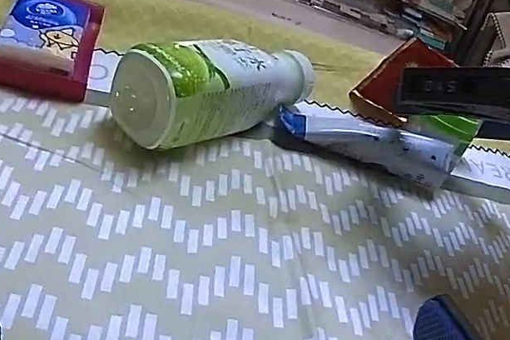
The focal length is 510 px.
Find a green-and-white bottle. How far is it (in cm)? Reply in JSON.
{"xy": [206, 103], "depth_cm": 27.9}
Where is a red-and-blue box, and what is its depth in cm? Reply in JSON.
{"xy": [44, 41], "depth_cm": 30.4}
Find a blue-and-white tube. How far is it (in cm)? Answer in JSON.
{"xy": [364, 141], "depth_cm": 32.8}
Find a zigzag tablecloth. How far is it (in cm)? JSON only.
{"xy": [173, 332], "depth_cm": 20.5}
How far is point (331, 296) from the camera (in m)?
0.245
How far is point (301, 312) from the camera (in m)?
0.230
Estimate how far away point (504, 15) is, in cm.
202.0
